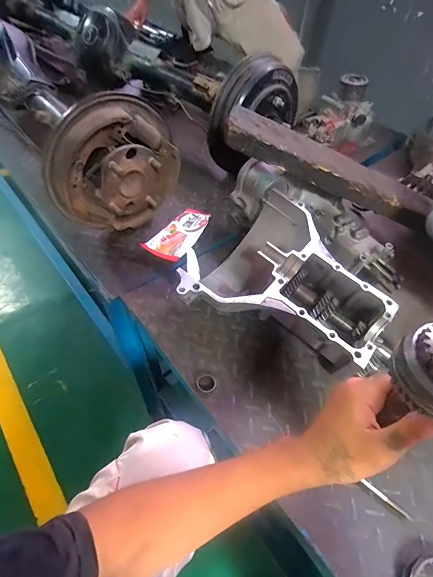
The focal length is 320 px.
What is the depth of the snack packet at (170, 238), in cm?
71.2
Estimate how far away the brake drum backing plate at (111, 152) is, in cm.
64.5
